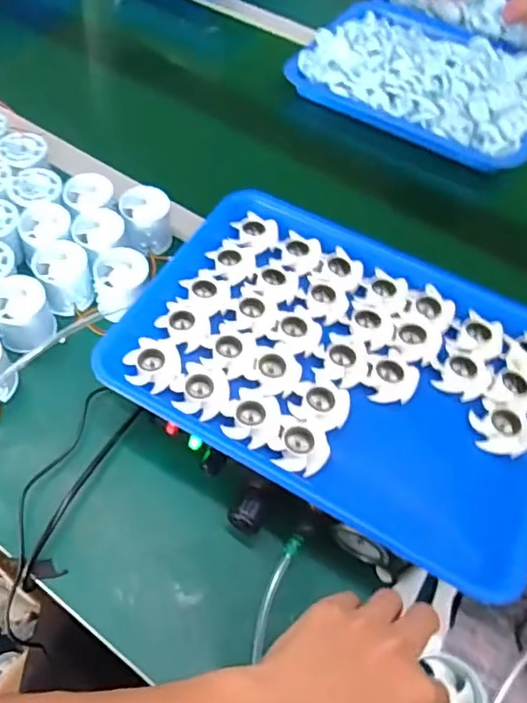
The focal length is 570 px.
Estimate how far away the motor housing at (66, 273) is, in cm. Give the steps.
Opposite edges: (62, 239), (62, 316)
True span ≈ 7.6 cm
Span in pixels = 316 - 239 = 77 px
Distance = focal length × true span / span in pixels = 570 × 7.6 / 77 = 56.3 cm
